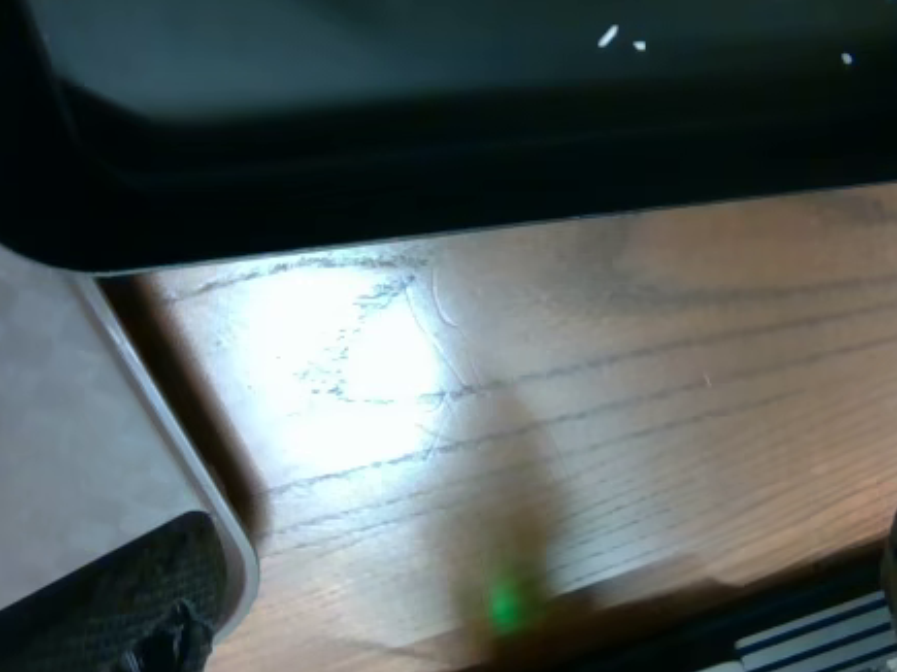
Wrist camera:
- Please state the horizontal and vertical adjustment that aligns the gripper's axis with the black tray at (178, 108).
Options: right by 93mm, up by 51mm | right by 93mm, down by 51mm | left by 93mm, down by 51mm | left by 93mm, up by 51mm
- left by 93mm, up by 51mm
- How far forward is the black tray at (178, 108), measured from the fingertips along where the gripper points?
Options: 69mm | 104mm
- 104mm
